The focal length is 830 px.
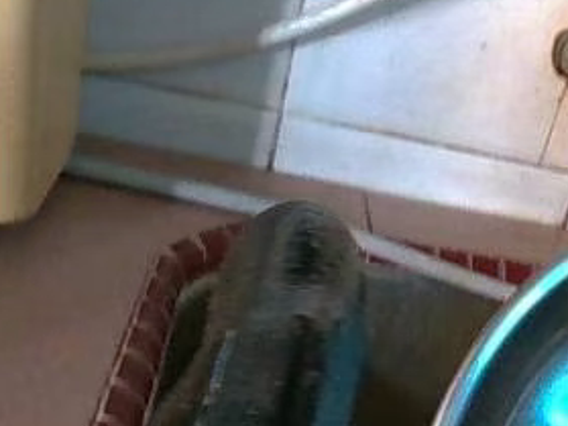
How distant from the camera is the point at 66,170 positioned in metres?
0.430

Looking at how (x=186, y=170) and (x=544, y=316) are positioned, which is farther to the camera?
(x=186, y=170)

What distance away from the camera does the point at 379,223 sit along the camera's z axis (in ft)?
1.528

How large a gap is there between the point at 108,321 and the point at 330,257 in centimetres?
25.4

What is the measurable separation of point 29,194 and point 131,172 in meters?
0.097

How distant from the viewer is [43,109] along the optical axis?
0.338m

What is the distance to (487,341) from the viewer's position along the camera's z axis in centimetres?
16.2

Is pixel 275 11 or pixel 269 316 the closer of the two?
pixel 269 316

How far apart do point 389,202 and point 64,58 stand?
0.695ft

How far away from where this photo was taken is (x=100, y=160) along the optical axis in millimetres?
436

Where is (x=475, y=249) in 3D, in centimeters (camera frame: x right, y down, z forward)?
(10.9, 2.1, 45.8)

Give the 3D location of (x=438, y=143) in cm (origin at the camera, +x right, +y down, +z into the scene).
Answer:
(9.5, -4.3, 49.5)

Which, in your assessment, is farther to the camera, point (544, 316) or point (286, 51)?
point (286, 51)

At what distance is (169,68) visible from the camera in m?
0.473

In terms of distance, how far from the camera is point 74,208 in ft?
1.334

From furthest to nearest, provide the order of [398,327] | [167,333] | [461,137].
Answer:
[461,137] → [398,327] → [167,333]

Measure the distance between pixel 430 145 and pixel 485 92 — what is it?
1.82 inches

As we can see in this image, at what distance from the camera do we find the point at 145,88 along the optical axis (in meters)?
0.477

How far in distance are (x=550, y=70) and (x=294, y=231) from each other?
16.63 inches

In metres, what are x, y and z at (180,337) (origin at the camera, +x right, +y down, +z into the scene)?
(-0.044, 0.054, 0.364)

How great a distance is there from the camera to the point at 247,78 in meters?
0.476

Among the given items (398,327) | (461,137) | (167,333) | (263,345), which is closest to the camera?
(263,345)

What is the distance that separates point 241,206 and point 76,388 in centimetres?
16.3
